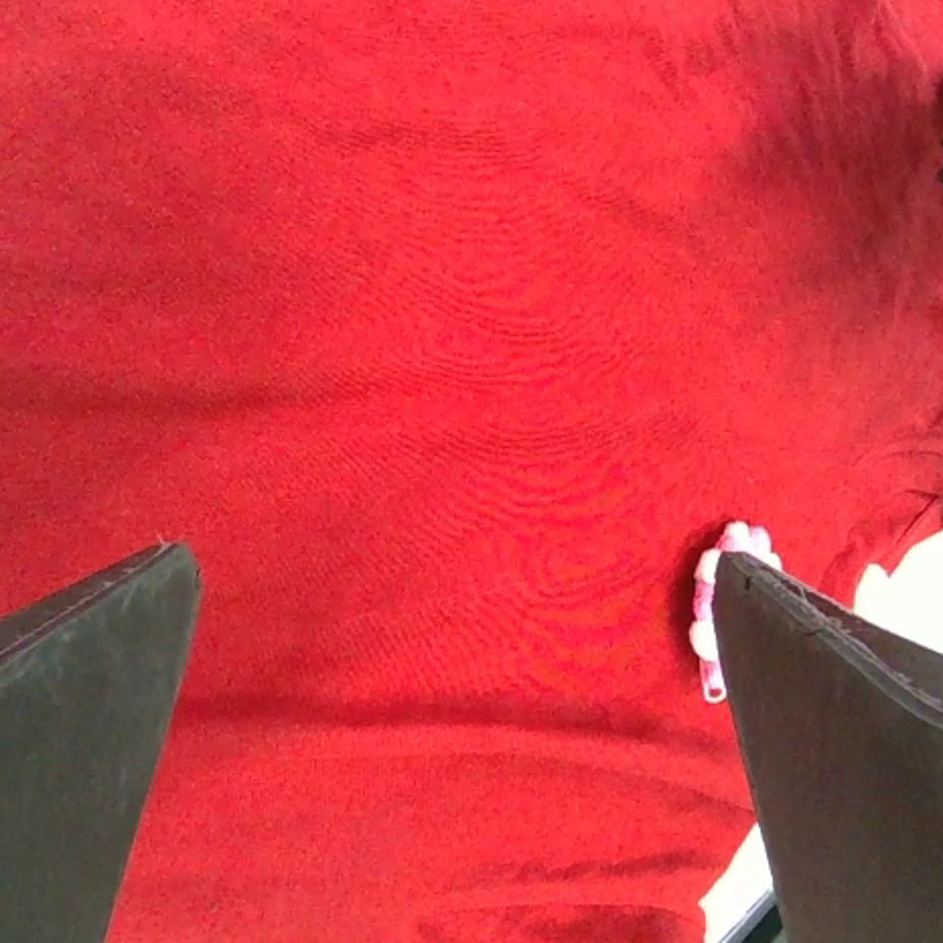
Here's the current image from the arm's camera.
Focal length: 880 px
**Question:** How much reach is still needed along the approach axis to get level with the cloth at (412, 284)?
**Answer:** 12.0 centimetres.

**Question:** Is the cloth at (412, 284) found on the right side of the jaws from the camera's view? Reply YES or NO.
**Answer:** NO.

